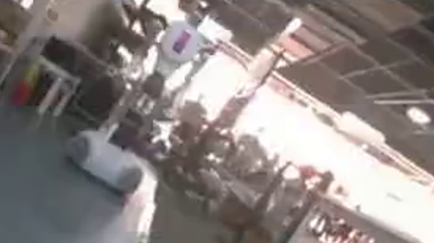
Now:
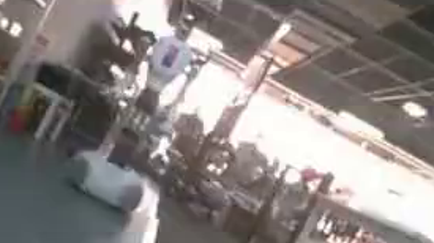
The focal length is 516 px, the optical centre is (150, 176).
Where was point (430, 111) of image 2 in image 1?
[433, 119]
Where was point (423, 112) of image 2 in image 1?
[426, 120]
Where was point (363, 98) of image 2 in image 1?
[368, 100]
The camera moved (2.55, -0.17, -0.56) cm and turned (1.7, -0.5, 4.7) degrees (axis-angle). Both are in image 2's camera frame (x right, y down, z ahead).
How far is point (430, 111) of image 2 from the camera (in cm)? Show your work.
Same point in image 1: (433, 119)
Lens distortion: small
Without the rotation = (433, 119) rotated by (-1.7, 0.5, -4.7) degrees = (433, 111)
Shift in x = 433 − 430 = 3 px, too small to triangulate
Depth by eye ≈ 556.1 cm
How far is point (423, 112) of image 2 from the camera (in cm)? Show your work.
Same point in image 1: (426, 120)
Lens distortion: small
Without the rotation = (426, 120) rotated by (-1.7, 0.5, -4.7) degrees = (426, 113)
Shift in x = 426 − 423 = 3 px, too small to triangulate
Depth by eye ≈ 554.6 cm
